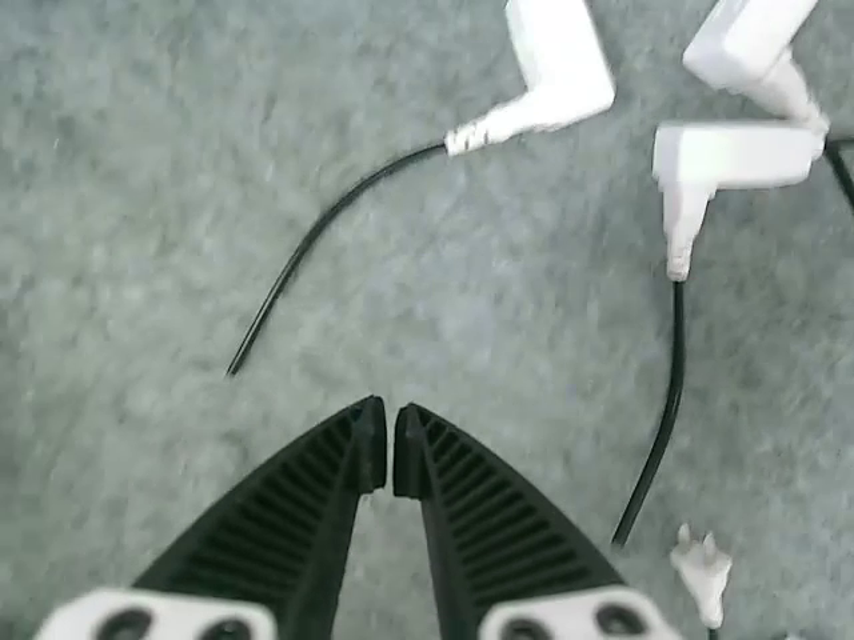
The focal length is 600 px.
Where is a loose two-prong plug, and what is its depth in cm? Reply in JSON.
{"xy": [698, 568], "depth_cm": 27.6}
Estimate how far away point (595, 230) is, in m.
0.25
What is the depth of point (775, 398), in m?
0.27
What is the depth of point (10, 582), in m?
0.26
